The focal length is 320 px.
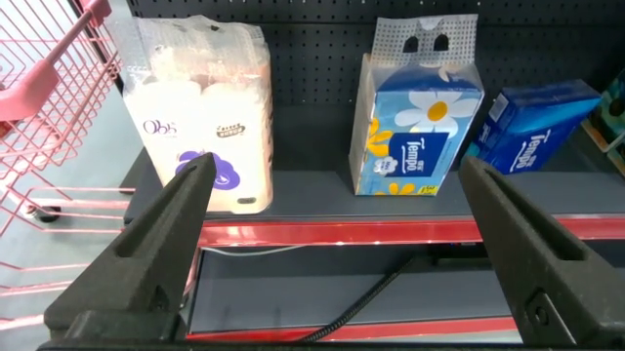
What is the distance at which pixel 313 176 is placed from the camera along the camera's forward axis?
1.749 feet

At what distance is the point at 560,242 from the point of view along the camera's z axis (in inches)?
3.38

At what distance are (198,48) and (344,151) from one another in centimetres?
30.7

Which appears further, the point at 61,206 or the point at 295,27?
the point at 61,206

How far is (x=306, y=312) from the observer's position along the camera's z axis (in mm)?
761

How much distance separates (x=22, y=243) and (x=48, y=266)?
0.433 ft

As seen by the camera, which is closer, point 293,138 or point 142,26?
point 142,26

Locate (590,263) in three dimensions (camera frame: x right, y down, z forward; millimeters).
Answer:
(66, 21, 77)

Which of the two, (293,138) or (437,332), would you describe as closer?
(293,138)

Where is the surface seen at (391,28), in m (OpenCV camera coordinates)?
(0.087, -0.165, 0.360)

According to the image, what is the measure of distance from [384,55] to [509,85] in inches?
15.85

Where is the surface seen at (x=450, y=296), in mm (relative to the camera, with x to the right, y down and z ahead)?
(337, 297, 790)

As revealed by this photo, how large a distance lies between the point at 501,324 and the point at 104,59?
96.8 centimetres

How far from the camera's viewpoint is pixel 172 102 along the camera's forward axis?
35.9 centimetres

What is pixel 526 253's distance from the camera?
0.087 metres

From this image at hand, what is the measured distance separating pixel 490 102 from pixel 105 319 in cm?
74.4

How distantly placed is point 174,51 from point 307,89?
0.318 meters

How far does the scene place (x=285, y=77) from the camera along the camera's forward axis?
612 mm

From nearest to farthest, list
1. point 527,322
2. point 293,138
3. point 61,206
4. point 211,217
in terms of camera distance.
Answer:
1. point 527,322
2. point 211,217
3. point 293,138
4. point 61,206

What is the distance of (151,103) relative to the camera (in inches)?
14.26

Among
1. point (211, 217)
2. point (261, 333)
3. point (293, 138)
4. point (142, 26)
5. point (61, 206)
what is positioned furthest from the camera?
point (61, 206)

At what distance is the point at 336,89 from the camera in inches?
24.93

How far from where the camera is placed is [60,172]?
1.133m
